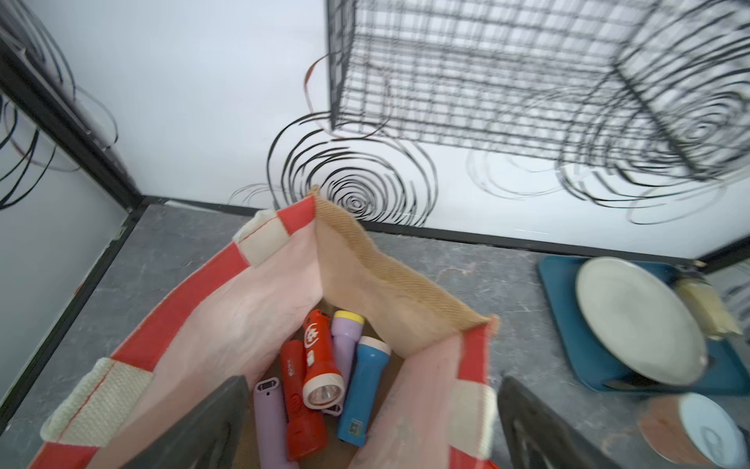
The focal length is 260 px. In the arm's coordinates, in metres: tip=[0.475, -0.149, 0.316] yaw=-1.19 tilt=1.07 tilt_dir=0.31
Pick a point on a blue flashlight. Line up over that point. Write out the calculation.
Blue flashlight: pixel (373, 350)
Spot straight below the gripper: (346, 414)
Offset right in the image ≈ 0.032 m
Offset up in the image ≈ 0.066 m
Image right, in the arm's axes = (cos(yaw), sin(yaw)) = (cos(-1.19), sin(-1.19)) = (0.372, -0.928)
Image up, in the arm's axes = (-sin(yaw), cos(yaw)) = (0.928, 0.372)
Move = offset right * image right + offset up * image up = 0.032 * (0.372, -0.928) + 0.066 * (0.928, 0.372) = (0.073, -0.005) m
New position = tip + move = (0.475, -0.149) + (0.073, -0.005) = (0.548, -0.154) m
Length of the move = sqrt(0.073^2 + (-0.005)^2) = 0.073 m
Lined up before moving (within 0.02 m)? 0.073 >= 0.02, so no
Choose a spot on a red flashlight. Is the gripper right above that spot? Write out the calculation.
Red flashlight: pixel (324, 382)
Spot straight below the gripper: (346, 414)
Offset right in the image ≈ -0.027 m
Offset up in the image ≈ 0.027 m
Image right, in the arm's axes = (cos(yaw), sin(yaw)) = (cos(-1.19), sin(-1.19)) = (0.372, -0.928)
Image up, in the arm's axes = (-sin(yaw), cos(yaw)) = (0.928, 0.372)
Move = offset right * image right + offset up * image up = -0.027 * (0.372, -0.928) + 0.027 * (0.928, 0.372) = (0.015, 0.035) m
New position = tip + move = (0.475, -0.149) + (0.015, 0.035) = (0.490, -0.114) m
Length of the move = sqrt(0.015^2 + 0.035^2) = 0.038 m
Lined up (within 0.02 m)? 0.038 >= 0.02, so no
